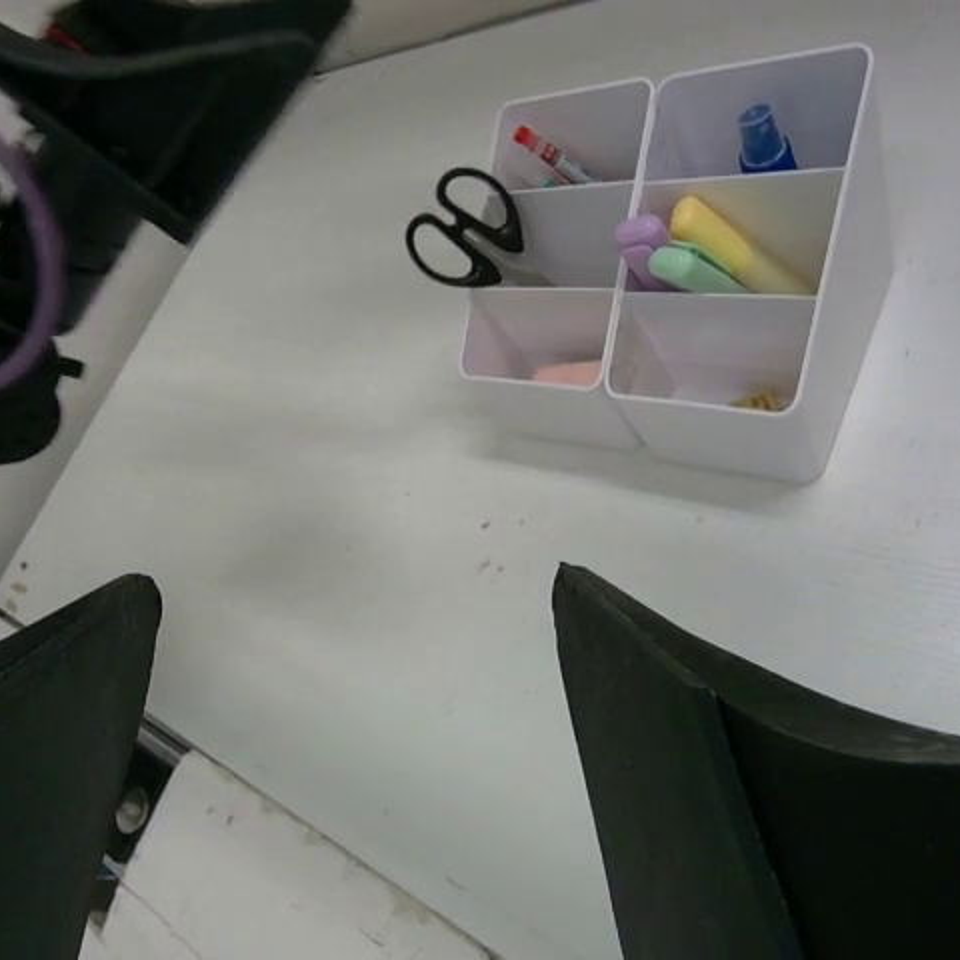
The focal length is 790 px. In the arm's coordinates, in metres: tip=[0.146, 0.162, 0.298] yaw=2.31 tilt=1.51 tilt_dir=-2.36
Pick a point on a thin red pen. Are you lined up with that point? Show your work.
Thin red pen: at (555, 153)
Where the gripper would land if it went straight down: (735, 842)
Offset right in the image ≈ 0.020 m, ignoring height (the point only appears left of the landing spot because of the viewpoint)
Offset up in the image ≈ 0.339 m
Image right, in the arm's axes = (cos(yaw), sin(yaw)) = (cos(2.31), sin(2.31)) = (-0.674, 0.739)
Image up, in the arm's axes = (-sin(yaw), cos(yaw)) = (-0.739, -0.674)
Move = offset right × image right + offset up × image up = 0.020 × (-0.674, 0.739) + 0.339 × (-0.739, -0.674) = (-0.264, -0.214) m
Goal = tip + move = (0.146, 0.162) + (-0.264, -0.214) = (-0.118, -0.052) m
Length of the move = √((-0.264)² + (-0.214)²) = 0.340 m
Lined up (within 0.02 m)? 0.340 ≥ 0.02, so no
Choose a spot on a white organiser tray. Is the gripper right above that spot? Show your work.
White organiser tray: at (739, 431)
Where the gripper would land if it went straight down: (735, 842)
Offset right in the image ≈ 0.058 m
Offset up in the image ≈ 0.164 m
Image right, in the arm's axes = (cos(yaw), sin(yaw)) = (cos(2.31), sin(2.31)) = (-0.674, 0.739)
Image up, in the arm's axes = (-sin(yaw), cos(yaw)) = (-0.739, -0.674)
Move = offset right × image right + offset up × image up = 0.058 × (-0.674, 0.739) + 0.164 × (-0.739, -0.674) = (-0.160, -0.068) m
Goal = tip + move = (0.146, 0.162) + (-0.160, -0.068) = (-0.014, 0.094) m
Length of the move = √((-0.160)² + (-0.068)²) = 0.174 m
Lined up (within 0.02 m)? 0.174 ≥ 0.02, so no
